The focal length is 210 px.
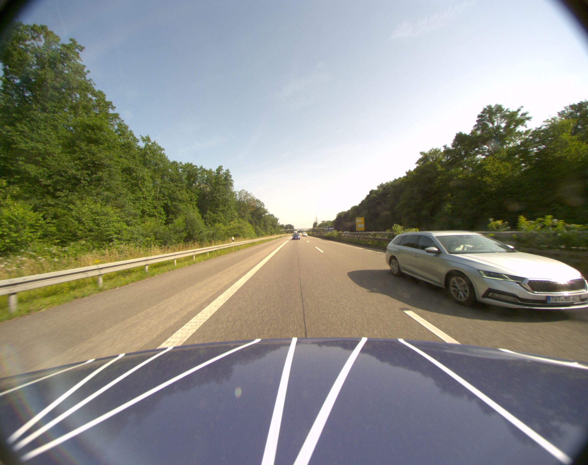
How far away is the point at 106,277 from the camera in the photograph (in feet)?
21.7

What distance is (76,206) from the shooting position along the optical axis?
64.5 feet

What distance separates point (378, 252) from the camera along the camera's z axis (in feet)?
26.1

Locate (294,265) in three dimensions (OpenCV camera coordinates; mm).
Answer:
(-14, 1562, 10550)

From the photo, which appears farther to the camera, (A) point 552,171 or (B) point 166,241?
(A) point 552,171

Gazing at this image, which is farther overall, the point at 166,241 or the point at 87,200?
the point at 166,241

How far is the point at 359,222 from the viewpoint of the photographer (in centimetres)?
7353

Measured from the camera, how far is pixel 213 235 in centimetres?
4123

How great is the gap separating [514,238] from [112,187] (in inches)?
1172

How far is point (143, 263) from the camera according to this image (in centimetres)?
825

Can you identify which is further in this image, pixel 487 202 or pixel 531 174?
pixel 487 202

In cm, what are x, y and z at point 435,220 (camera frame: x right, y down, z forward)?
(3554, -355, 5215)

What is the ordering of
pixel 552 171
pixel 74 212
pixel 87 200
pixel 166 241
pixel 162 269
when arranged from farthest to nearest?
pixel 552 171 → pixel 166 241 → pixel 87 200 → pixel 74 212 → pixel 162 269

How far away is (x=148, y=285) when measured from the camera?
722 cm

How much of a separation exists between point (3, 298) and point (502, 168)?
179 ft

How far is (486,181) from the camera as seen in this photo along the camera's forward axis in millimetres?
38522

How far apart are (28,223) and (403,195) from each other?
7175cm

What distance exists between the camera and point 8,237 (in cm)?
1204

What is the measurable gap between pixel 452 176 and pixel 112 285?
62561 mm

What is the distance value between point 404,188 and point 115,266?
85.7 m

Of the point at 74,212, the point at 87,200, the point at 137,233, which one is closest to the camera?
the point at 74,212

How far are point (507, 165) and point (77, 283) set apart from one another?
5603cm

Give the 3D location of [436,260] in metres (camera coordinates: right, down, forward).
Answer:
(4.14, 0.75, 6.06)
